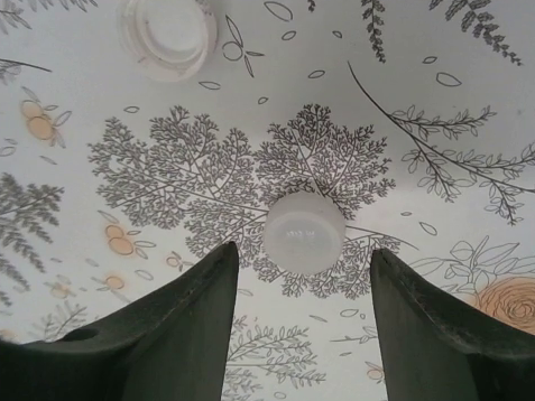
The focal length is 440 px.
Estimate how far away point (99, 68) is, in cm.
15.8
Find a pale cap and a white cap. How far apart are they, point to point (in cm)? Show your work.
Pale cap: pixel (168, 29), depth ~ 14.7 cm
White cap: pixel (304, 232), depth ~ 16.3 cm
Offset across the image ~ 8.3 cm
Depth offset = 16.3 - 14.7 = 1.6 cm
Distance = sqrt(offset across the image**2 + depth offset**2) = sqrt(8.3**2 + 1.6**2) = 8.5 cm
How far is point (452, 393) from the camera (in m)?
0.064
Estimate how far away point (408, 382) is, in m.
0.092
